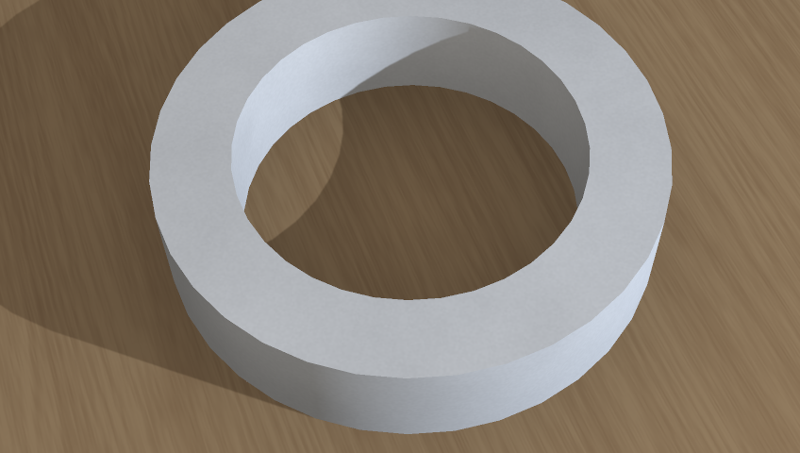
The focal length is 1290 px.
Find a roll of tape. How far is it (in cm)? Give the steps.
Position in the image: (420, 341)
Edges: (156, 217), (664, 217)
Size in the image = 664 - 156 = 508 px
Actual size ~ 10.4 cm
Distance = focal length * actual size / size in the image = 1290 * 10.4 / 508 = 26.4 cm
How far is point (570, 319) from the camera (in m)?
0.25
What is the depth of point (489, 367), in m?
0.24
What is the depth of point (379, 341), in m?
0.25
